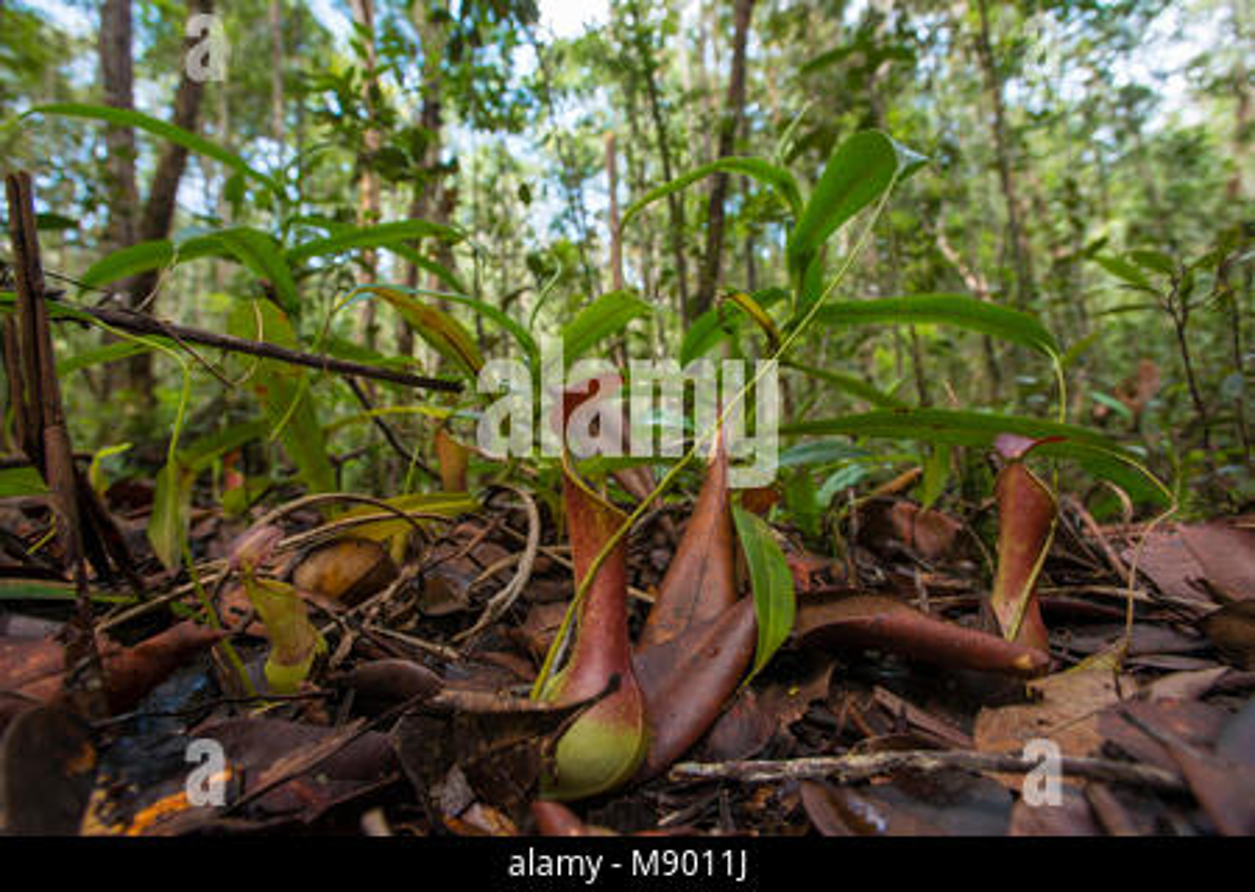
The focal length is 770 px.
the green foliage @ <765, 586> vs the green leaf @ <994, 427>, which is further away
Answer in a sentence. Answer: I think the green leaf.
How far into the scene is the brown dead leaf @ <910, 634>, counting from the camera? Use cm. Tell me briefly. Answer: Roughly 35.5 cm from the viewpoint.
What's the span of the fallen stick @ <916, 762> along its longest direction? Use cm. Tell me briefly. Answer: Probably 20.2 cm.
